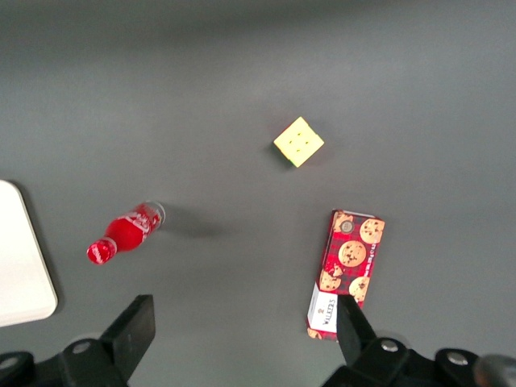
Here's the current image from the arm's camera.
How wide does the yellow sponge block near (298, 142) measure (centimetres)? 5.9 centimetres
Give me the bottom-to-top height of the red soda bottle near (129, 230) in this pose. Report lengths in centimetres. 18.3 centimetres
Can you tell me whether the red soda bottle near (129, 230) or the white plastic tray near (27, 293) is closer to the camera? the red soda bottle
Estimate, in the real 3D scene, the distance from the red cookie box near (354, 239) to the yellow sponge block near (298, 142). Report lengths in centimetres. 19.8 centimetres
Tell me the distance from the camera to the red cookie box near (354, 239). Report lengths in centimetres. 54.0 centimetres
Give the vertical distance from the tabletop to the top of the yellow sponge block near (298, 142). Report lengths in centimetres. 5.5 centimetres
